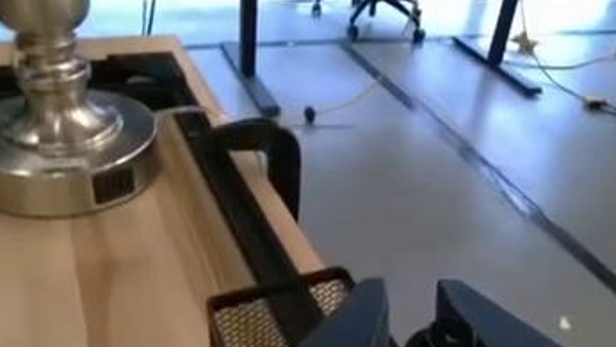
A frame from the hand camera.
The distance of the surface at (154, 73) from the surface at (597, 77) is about 3.12 m.
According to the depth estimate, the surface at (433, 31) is 3.37 m from the camera.
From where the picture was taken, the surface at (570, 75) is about 3.08 m away.
